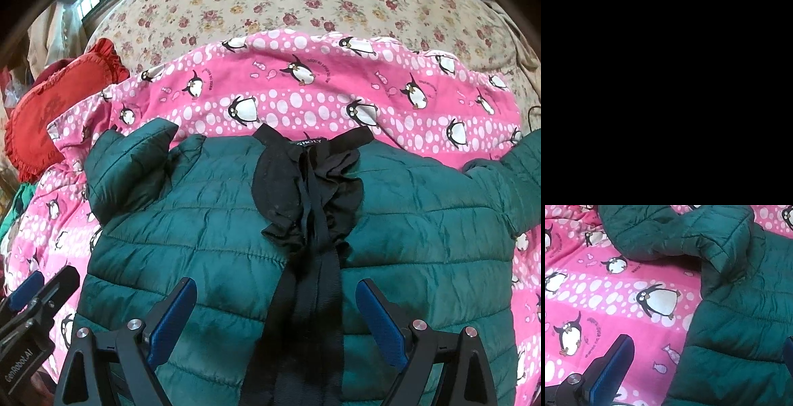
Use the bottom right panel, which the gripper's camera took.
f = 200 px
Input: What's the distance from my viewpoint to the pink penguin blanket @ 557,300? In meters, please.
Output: The pink penguin blanket @ 557,300 sits about 0.266 m away.
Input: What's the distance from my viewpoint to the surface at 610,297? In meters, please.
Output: The surface at 610,297 sits about 0.258 m away.
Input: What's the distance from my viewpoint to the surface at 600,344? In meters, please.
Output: The surface at 600,344 sits about 0.207 m away.
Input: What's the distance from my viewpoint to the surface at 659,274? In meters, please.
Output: The surface at 659,274 sits about 0.278 m away.
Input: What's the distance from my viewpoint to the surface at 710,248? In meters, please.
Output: The surface at 710,248 sits about 0.177 m away.
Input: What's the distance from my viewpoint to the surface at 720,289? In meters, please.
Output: The surface at 720,289 sits about 0.195 m away.
